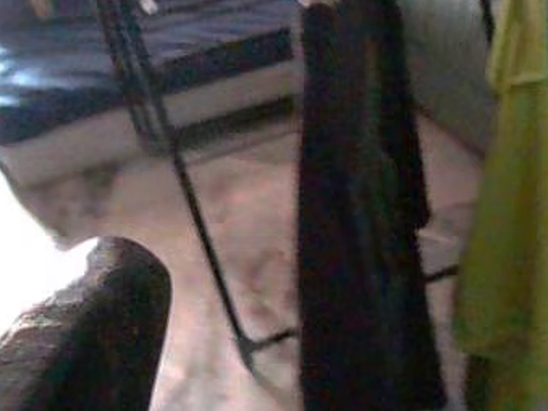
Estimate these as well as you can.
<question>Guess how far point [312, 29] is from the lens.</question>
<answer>approximately 30.2 cm</answer>
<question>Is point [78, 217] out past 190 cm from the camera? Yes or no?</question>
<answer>no</answer>
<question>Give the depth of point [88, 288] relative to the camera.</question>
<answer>approximately 7.9 cm</answer>
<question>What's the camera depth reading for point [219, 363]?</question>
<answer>approximately 102.5 cm</answer>
